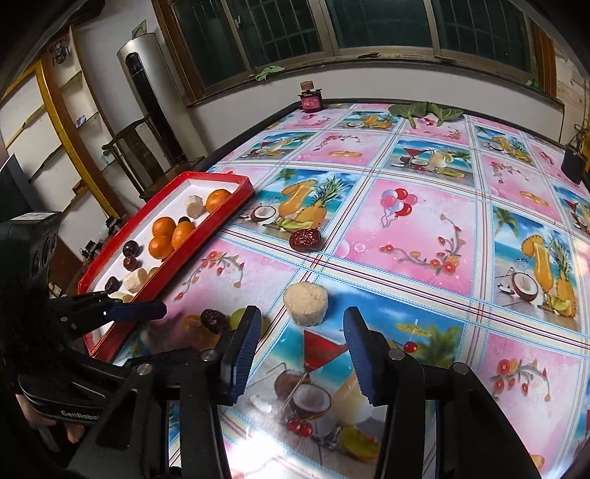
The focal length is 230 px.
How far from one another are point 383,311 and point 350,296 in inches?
1.12

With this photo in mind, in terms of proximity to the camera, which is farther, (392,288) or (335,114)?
(335,114)

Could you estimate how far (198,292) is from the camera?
208 millimetres

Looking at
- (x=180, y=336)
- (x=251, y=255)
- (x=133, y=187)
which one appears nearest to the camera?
(x=180, y=336)

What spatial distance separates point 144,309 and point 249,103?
1687 millimetres

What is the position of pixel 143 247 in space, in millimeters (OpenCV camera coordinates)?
(-245, -10, 291)

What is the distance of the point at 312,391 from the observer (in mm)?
128

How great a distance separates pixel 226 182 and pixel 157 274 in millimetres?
170

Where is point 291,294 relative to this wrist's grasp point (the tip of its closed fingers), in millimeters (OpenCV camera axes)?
(-7, -9, 26)

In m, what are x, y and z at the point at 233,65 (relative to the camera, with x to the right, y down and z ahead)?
(-0.529, -1.469, 1.253)

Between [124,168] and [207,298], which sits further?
[124,168]

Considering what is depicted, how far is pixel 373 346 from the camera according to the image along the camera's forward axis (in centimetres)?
8.0

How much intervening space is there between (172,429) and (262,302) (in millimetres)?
139

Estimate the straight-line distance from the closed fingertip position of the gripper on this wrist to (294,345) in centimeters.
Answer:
3.8

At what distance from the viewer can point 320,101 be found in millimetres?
502

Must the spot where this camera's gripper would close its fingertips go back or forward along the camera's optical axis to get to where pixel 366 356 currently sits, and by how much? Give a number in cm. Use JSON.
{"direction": "back", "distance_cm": 5.4}

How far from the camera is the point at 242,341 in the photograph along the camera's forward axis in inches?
3.40

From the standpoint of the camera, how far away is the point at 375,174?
261 mm

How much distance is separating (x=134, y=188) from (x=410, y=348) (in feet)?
7.097

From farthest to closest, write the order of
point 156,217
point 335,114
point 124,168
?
point 124,168, point 335,114, point 156,217

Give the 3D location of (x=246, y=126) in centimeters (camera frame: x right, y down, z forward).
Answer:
(-42.7, -99.9, 153.9)

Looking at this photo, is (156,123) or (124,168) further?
(156,123)

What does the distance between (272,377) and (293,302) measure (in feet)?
0.183

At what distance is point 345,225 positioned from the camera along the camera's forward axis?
0.710ft

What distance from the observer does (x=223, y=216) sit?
10.00 inches

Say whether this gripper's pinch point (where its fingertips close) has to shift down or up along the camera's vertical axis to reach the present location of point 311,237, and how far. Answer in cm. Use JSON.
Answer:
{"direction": "up", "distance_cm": 5.0}

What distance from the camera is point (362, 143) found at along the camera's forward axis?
0.330 meters
